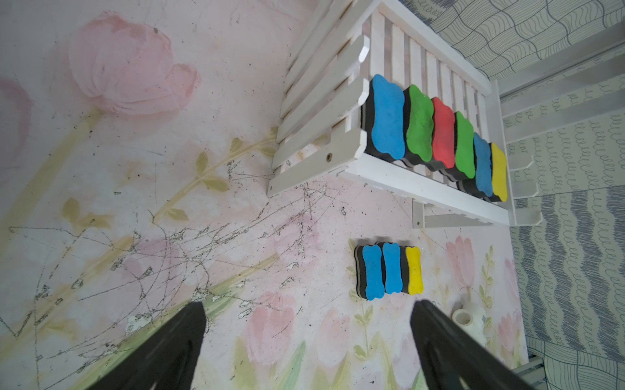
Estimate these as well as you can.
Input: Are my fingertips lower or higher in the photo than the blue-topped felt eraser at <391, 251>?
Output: Lower.
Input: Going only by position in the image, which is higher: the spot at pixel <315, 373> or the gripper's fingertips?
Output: The gripper's fingertips.
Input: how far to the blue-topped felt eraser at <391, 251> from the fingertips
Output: 11.3 in.
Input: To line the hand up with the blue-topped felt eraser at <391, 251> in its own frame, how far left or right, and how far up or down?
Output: Right by 5.2 in; down by 5.9 in.
